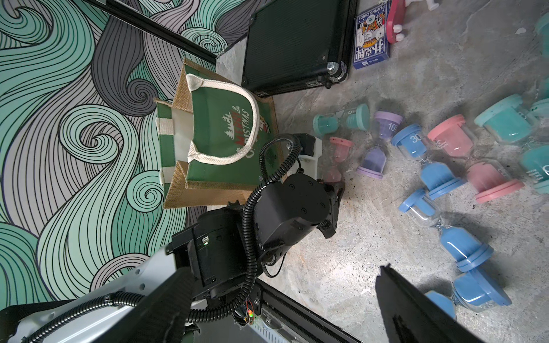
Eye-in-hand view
is the gripper's straight-ahead path more than 5cm wide of the green-panelled canvas bag located at (220, 143)?

Yes

Would the hourglass located at (338, 148) need to move right to be level horizontally with the gripper, the gripper staying put?

No

Hey, if I nudge the gripper 60cm forward, are the fingertips going to end up short of the green-panelled canvas bag located at (220, 143)?

No

